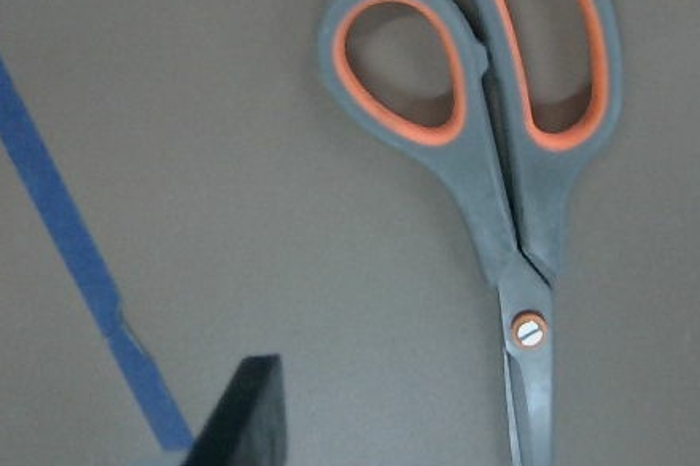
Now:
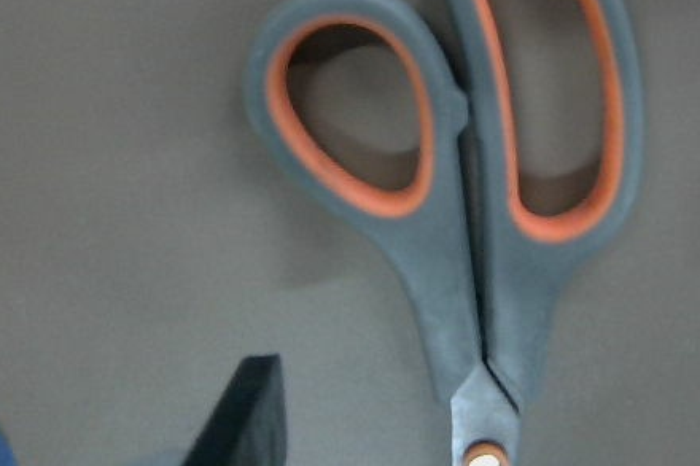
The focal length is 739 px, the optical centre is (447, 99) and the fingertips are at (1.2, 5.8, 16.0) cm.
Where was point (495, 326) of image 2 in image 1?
[525, 220]
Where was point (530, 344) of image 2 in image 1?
[553, 231]
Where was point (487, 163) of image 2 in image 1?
[506, 95]
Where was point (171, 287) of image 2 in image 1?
[270, 222]
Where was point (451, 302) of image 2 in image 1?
[490, 205]
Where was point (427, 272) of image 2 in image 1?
[469, 184]
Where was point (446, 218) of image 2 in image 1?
[479, 141]
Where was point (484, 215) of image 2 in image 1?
[507, 136]
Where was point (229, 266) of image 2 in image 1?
[315, 200]
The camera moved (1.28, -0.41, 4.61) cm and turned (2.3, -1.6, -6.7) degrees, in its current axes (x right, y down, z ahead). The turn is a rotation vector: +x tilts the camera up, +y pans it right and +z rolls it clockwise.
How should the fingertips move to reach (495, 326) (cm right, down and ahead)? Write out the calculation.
Match in image 1: (525, 220)
Lens distortion: small
With the camera's turn undone = (525, 220) rotated by (-2.3, 1.6, 6.7) degrees = (530, 261)
Disparity in y = 261 − 326 = -65 px
Pixels from centre = 261 − 99 = 162 px
Depth = (focal length × move down − pixels from centre × move ahead) ÷ disparity = (739 × (-0.41) − 162 × 4.61) ÷ (-65) = (-302.99 − 746.82) ÷ (-65) = -1049.81 ÷ (-65) = 16.2 cm
Right of the camera = (x − centre x) × depth ÷ focal length = (495 − 447) × 16.2 ÷ 739 = 1.1 cm
Down from the camera = (y − centre y) × depth ÷ focal length = (326 − 99) × 16.2 ÷ 739 = 5.0 cm
Offset = (right, down, depth) − fingertips = (1.1, 5.0, 16.2) − (1.2, 5.8, 16.0) = (-0.1, -0.8, 0.2) cm
If I closed now, would that point be between the fingertips? yes
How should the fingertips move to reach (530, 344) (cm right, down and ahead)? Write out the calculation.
Match in image 1: (553, 231)
Lens distortion: small
With the camera's turn undone = (553, 231) rotated by (-2.3, 1.6, 6.7) degrees = (557, 275)
Disparity in y = 275 − 344 = -69 px
Pixels from centre = 275 − 99 = 176 px
Depth = (focal length × move down − pixels from centre × move ahead) ÷ disparity = (739 × (-0.41) − 176 × 4.61) ÷ (-69) = (-302.99 − 811.36) ÷ (-69) = -1114.35 ÷ (-69) = 16.1 cm
Right of the camera = (x − centre x) × depth ÷ focal length = (530 − 447) × 16.1 ÷ 739 = 1.8 cm
Down from the camera = (y − centre y) × depth ÷ focal length = (344 − 99) × 16.1 ÷ 739 = 5.3 cm
Offset = (right, down, depth) − fingertips = (1.8, 5.3, 16.1) − (1.2, 5.8, 16.0) = (0.6, -0.5, 0.1) cm
If I closed now, would that point be between the fingertips? yes
